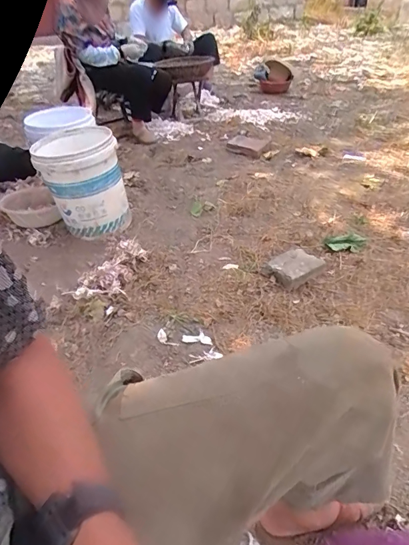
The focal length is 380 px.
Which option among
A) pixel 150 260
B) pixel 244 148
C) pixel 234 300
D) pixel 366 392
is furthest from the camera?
pixel 244 148

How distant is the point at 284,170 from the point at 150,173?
68.1 cm

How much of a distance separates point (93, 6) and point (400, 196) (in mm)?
1976

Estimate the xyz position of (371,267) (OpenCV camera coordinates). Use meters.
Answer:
(0.558, -0.017, 1.287)

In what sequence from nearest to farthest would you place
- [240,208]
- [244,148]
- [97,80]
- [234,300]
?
1. [234,300]
2. [240,208]
3. [244,148]
4. [97,80]

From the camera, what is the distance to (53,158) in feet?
4.56

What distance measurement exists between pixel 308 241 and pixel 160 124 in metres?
1.61

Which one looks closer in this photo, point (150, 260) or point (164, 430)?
point (164, 430)

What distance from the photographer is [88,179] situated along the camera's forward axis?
1.39 m

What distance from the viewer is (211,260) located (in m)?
1.38

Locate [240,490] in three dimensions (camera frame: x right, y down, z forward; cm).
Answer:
(3.2, 19.5, 34.4)

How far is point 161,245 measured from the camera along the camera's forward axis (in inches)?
58.84

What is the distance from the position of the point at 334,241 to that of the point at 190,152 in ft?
4.08

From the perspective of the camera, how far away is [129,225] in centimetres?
160.8

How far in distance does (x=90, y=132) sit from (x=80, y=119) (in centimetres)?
23.5

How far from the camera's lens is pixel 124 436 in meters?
0.37

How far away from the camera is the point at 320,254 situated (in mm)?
1368

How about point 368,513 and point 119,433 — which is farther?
point 368,513

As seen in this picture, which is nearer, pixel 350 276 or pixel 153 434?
pixel 153 434

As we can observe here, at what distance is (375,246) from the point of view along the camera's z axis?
4.547ft

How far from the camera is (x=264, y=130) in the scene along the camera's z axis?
2.46 metres

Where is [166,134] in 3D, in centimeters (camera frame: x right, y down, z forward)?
(-25.0, -90.1, 250.8)

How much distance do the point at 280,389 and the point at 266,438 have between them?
44 mm
